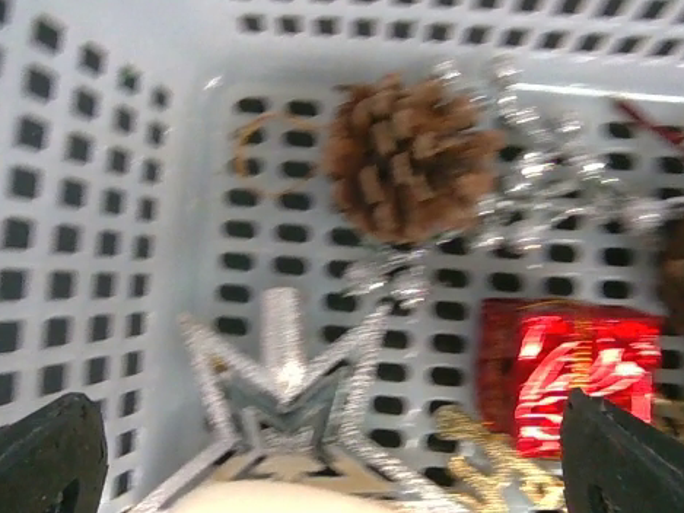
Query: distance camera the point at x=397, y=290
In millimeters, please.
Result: roughly 163 millimeters
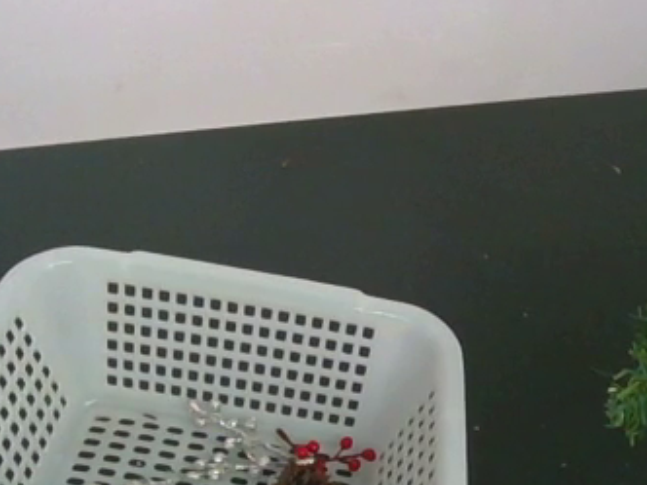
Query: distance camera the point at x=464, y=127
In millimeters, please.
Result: roughly 812 millimeters
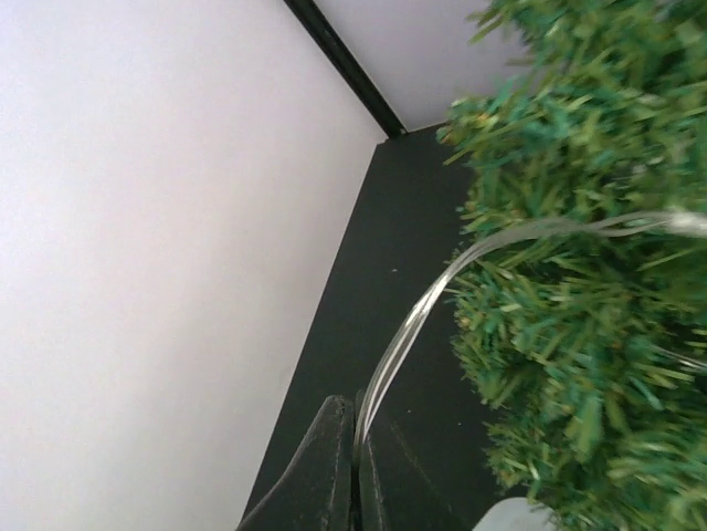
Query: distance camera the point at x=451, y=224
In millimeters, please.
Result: roughly 674 millimeters
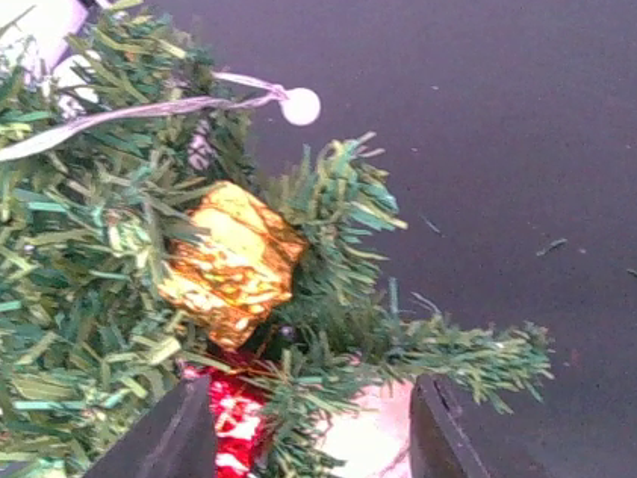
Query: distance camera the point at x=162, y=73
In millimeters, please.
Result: roughly 149 millimeters
